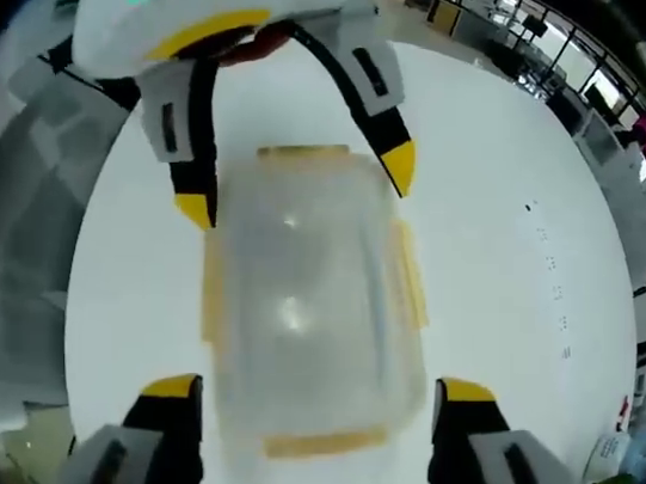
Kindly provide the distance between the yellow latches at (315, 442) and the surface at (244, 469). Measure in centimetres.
6.4
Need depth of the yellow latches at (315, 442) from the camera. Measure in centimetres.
14.7
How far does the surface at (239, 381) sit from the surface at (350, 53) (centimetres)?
21.3
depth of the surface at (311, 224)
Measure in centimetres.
22.1
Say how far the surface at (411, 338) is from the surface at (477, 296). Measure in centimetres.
8.5
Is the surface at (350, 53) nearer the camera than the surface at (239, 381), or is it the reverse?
surface at (350, 53)
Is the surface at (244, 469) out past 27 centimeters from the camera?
no
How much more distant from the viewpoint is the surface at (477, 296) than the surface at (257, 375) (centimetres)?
4.4
